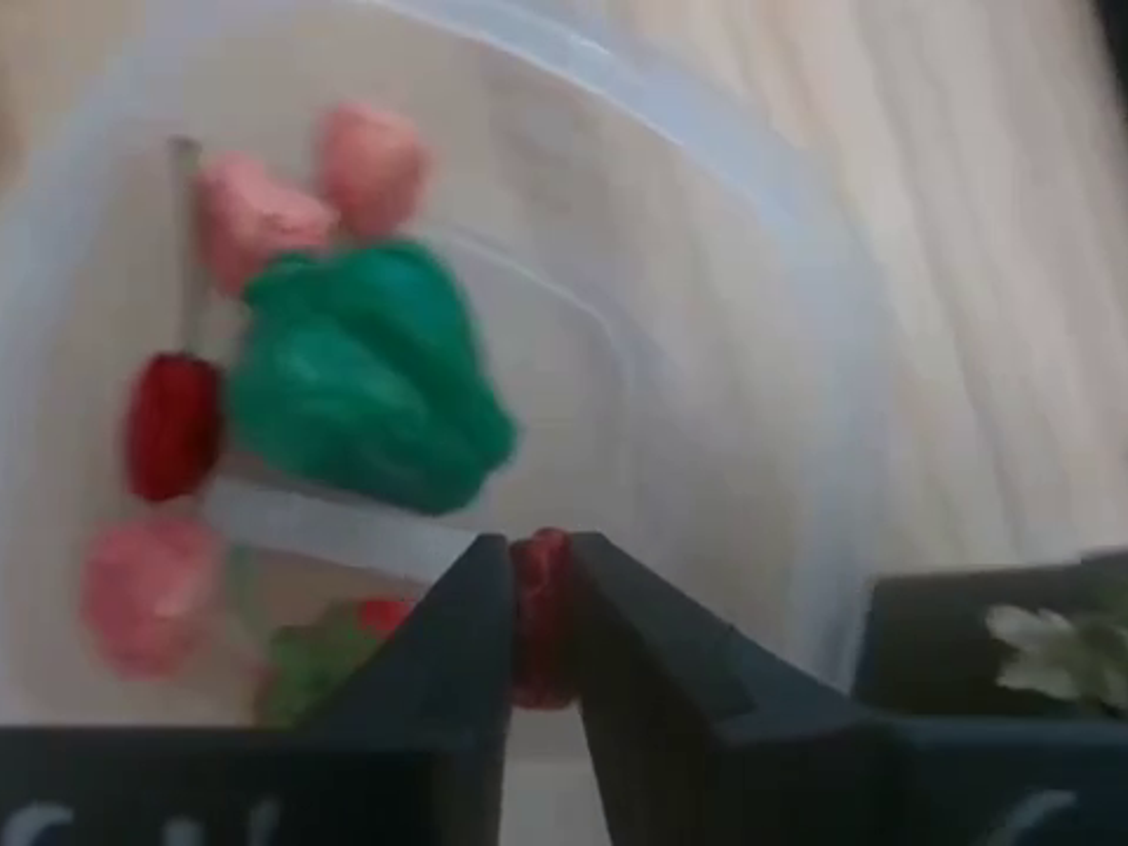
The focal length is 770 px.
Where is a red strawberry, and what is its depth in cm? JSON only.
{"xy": [175, 424], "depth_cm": 14.4}
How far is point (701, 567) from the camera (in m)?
0.208
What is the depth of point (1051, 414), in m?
0.270
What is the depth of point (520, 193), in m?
0.200
